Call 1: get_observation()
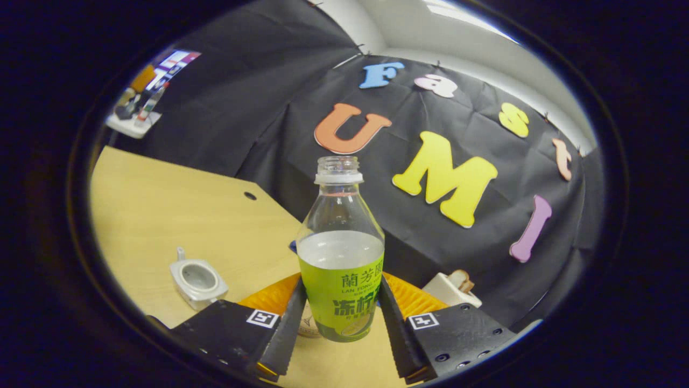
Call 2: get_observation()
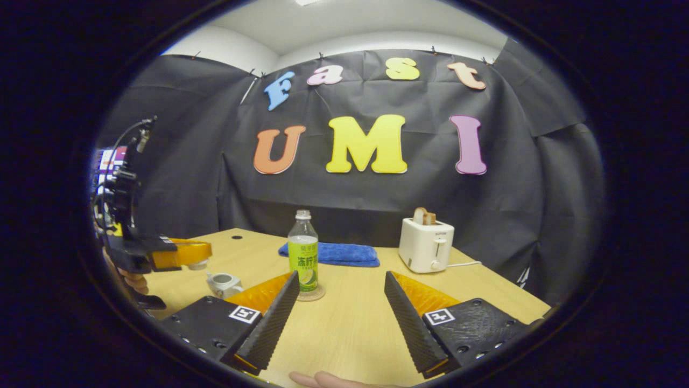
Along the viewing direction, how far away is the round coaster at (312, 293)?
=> approx. 320 mm
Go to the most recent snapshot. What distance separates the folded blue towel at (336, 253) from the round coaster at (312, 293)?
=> approx. 247 mm
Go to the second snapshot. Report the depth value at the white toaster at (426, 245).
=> approx. 426 mm
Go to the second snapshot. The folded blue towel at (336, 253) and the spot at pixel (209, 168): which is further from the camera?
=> the spot at pixel (209, 168)
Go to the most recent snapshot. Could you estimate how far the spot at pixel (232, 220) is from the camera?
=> approx. 961 mm
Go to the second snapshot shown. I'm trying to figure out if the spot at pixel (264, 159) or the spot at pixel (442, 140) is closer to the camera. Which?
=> the spot at pixel (442, 140)
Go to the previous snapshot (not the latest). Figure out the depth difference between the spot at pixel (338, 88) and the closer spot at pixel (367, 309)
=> approx. 787 mm
